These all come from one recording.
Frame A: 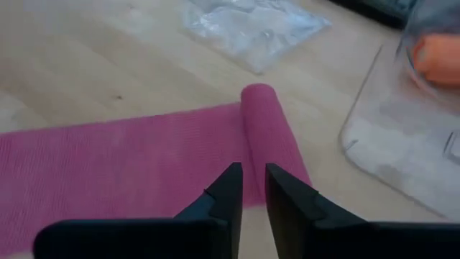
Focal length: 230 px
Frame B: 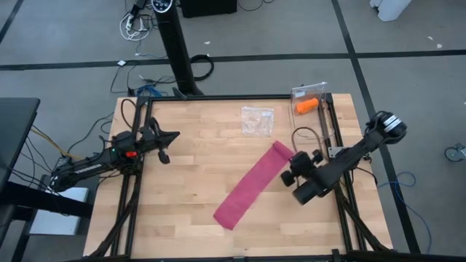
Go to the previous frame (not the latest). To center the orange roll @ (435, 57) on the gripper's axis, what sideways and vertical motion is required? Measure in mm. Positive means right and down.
223, -40
